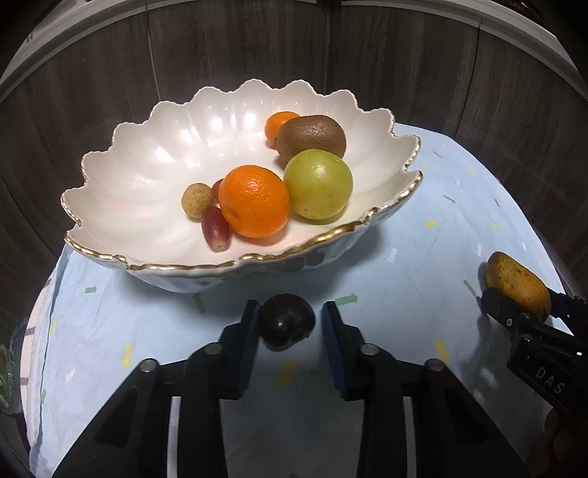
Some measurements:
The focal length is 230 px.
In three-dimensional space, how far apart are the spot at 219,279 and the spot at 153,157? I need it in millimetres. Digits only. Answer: 202
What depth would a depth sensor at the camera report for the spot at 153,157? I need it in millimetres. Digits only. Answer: 197
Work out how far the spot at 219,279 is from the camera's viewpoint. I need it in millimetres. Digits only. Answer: 82
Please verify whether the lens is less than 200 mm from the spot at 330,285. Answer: Yep.
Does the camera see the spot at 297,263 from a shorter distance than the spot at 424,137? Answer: Yep.
